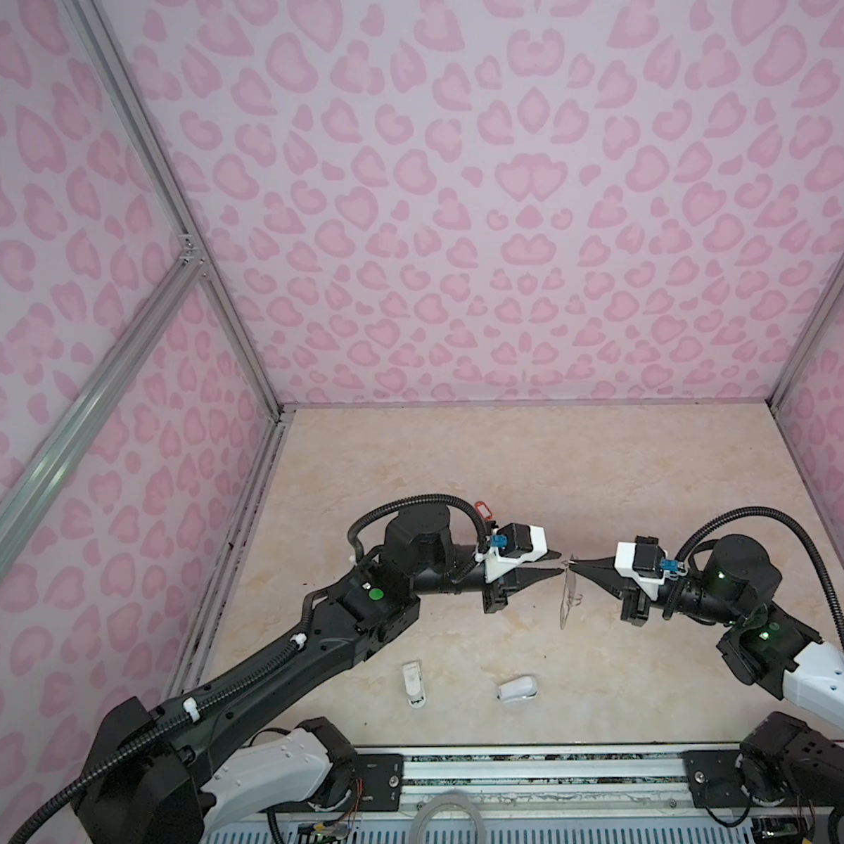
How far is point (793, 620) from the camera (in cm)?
59.0
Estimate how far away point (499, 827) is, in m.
0.719
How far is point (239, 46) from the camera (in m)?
0.739
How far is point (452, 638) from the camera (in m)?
0.887
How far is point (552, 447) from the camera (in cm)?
115.1
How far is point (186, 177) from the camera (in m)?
0.866
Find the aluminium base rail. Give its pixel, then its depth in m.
(373, 793), 0.737 m
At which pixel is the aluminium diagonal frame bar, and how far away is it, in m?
(48, 451), 0.637 m
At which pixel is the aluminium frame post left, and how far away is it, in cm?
(123, 81), 74.0 cm
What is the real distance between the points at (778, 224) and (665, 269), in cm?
20.0
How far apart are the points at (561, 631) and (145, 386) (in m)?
0.789
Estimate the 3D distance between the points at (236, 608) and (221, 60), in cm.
86.4
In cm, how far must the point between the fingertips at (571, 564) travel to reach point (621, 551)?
11.2
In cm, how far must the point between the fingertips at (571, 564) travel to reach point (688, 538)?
16.9
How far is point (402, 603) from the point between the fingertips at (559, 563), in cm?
21.2
